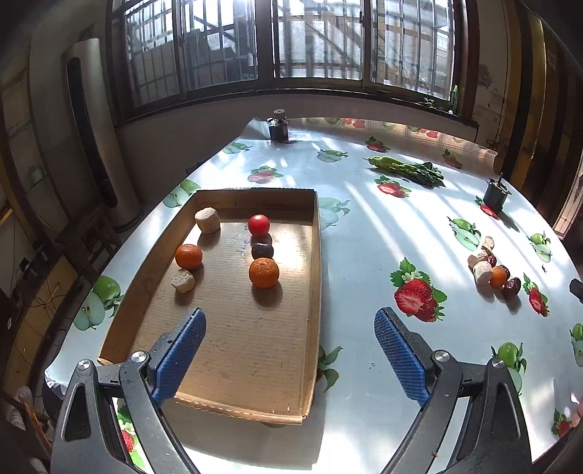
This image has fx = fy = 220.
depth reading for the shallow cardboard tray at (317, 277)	21.9cm.
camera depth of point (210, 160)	47.2cm.
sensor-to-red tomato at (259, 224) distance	28.7cm.
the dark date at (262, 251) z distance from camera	25.8cm.
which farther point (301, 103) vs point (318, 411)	Point (301, 103).
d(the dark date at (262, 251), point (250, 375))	13.8cm.
